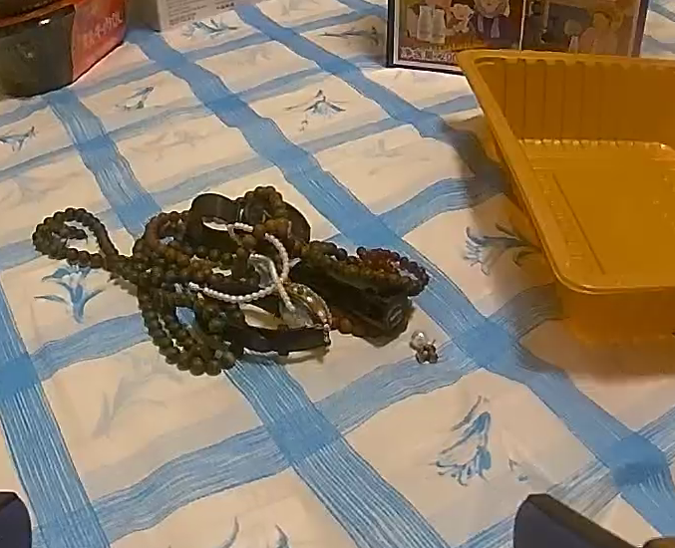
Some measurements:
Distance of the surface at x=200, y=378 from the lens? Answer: 37.7 cm
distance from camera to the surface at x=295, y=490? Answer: 32.2 cm
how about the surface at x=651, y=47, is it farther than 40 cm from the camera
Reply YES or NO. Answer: YES
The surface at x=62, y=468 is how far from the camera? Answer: 32.8 cm
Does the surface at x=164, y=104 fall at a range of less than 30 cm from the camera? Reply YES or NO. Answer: NO
